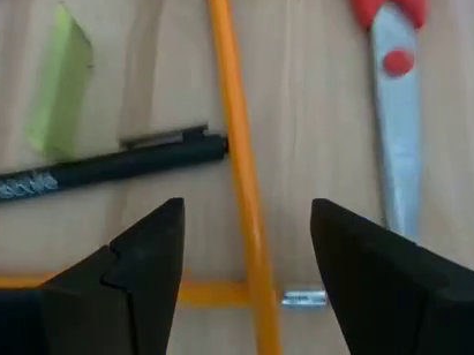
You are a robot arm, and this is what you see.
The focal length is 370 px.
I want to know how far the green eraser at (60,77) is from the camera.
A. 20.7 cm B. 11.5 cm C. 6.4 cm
B
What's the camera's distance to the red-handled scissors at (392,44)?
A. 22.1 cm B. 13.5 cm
B
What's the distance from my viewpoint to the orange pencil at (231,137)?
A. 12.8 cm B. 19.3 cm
A
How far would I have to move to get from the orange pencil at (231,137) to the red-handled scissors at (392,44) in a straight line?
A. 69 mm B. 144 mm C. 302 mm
A
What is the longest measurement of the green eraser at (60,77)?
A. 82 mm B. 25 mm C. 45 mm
C
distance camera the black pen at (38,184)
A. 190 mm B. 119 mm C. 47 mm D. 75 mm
B
